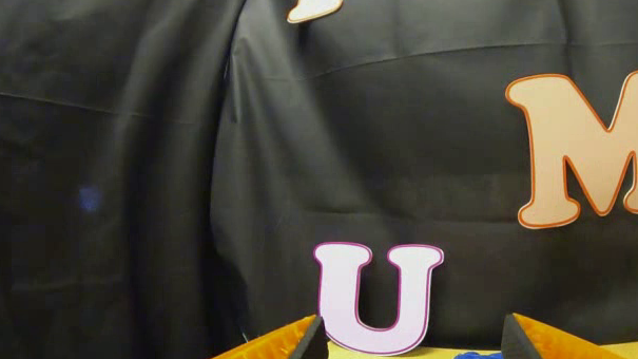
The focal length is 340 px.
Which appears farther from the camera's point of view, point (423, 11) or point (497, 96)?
point (423, 11)

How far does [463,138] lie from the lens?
578mm

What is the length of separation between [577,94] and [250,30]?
908 millimetres

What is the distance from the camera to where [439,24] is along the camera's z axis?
24.80 inches

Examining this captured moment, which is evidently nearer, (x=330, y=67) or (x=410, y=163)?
(x=410, y=163)

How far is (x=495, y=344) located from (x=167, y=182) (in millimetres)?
877

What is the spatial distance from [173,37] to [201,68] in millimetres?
141

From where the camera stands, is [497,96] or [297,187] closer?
[497,96]

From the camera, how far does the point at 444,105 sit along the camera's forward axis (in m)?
0.602

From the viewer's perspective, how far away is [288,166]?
0.812m

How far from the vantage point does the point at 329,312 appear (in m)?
0.681

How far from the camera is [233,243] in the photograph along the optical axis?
88.8 centimetres

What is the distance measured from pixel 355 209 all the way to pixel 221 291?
525 mm

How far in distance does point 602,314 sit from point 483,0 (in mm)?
800

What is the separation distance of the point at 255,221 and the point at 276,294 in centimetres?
21.4

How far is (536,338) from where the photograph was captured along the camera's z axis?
0.096 m

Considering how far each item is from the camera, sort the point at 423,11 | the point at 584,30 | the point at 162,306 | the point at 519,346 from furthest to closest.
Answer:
the point at 162,306, the point at 423,11, the point at 584,30, the point at 519,346

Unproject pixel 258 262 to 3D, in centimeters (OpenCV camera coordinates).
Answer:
(-16.4, 23.8, 84.5)

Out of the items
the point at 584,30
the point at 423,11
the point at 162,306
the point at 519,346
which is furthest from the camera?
the point at 162,306

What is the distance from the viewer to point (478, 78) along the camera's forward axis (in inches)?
22.37

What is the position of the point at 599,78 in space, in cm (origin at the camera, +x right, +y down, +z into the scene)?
(50.4, -22.0, 43.8)

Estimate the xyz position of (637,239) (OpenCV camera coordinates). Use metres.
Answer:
(0.556, 0.134, 0.395)

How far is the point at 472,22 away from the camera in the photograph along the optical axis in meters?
0.586
